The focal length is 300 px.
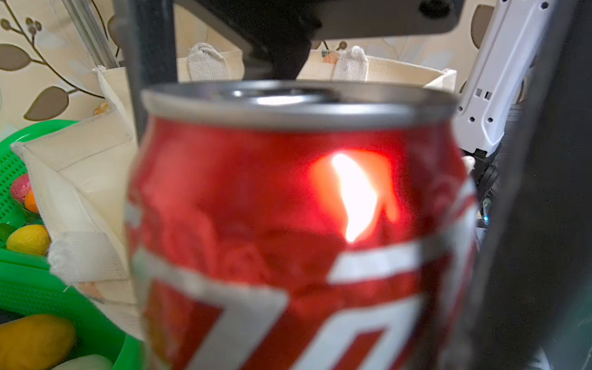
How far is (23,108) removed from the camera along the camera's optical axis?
58.5 centimetres

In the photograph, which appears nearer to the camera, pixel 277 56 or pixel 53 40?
pixel 277 56

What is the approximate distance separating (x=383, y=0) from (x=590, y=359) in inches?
18.89

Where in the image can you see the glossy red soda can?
(300, 264)

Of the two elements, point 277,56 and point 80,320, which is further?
point 80,320

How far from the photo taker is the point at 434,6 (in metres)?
0.08

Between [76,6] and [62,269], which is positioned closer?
[62,269]

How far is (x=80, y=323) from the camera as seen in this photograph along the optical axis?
383mm

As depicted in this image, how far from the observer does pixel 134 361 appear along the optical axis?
0.986ft

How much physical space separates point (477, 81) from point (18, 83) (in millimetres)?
776

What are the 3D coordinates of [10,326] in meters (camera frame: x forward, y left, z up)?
(0.336, 0.319, -0.148)

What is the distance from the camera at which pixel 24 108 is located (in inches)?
23.10

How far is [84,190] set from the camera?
0.24 meters

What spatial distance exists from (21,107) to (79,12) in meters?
0.24

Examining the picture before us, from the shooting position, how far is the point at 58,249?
175 millimetres

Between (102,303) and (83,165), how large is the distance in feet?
0.38

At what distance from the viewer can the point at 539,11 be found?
10.93 inches

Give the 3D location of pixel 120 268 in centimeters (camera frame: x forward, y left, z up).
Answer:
(19.5, 11.4, -5.1)
